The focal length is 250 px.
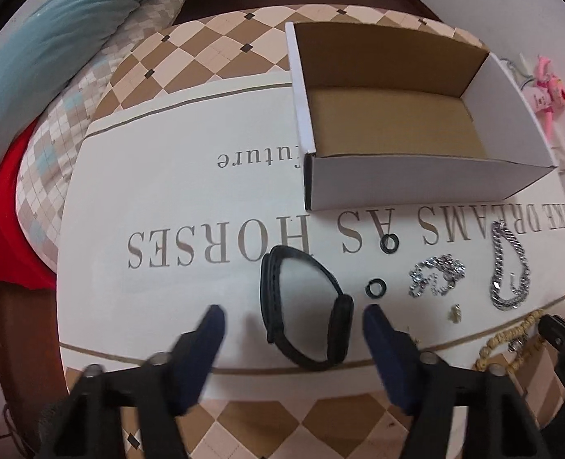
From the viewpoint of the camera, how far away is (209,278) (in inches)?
6.39

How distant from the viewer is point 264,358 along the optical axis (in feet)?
0.479

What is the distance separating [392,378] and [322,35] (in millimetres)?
206

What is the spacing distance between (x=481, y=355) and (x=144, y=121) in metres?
0.360

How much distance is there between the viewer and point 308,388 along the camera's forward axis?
138 millimetres

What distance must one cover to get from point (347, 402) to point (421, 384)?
96 mm

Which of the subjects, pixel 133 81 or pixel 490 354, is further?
pixel 133 81

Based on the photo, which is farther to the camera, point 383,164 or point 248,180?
point 248,180

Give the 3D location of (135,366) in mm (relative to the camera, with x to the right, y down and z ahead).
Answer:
(-115, 103, 149)

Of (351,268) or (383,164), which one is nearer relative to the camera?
(383,164)

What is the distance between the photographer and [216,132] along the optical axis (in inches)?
7.56

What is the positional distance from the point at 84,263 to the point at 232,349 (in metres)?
0.157

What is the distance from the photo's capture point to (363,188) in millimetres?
136

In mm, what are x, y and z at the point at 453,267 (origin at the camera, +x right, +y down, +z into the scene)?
(122, 26, 148)

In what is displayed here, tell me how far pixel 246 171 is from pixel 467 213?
17.4cm

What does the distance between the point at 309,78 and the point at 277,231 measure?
132 mm

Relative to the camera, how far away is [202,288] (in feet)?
0.528

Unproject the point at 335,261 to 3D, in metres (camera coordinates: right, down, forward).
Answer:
(0.034, 0.020, 0.158)

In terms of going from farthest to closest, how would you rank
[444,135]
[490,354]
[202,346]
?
[444,135], [490,354], [202,346]

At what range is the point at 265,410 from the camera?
136 millimetres

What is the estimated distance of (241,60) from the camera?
215mm

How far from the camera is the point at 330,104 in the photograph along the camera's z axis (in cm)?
18.8

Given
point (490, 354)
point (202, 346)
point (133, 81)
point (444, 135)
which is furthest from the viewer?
point (133, 81)
